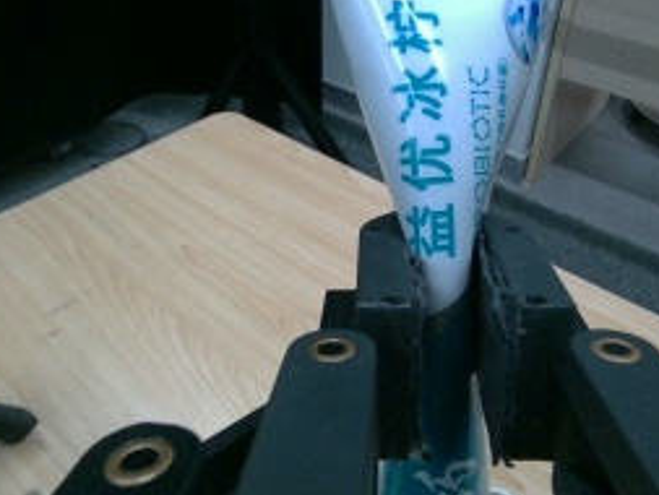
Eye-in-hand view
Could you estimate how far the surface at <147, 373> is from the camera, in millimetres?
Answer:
399 millimetres
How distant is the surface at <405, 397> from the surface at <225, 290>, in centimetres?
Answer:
38.6 centimetres
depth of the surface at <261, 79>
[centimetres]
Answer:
156.9 centimetres
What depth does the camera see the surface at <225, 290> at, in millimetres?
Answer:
455 millimetres
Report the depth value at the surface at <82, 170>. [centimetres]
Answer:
163.3 centimetres
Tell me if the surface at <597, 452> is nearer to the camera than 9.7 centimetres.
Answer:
Yes
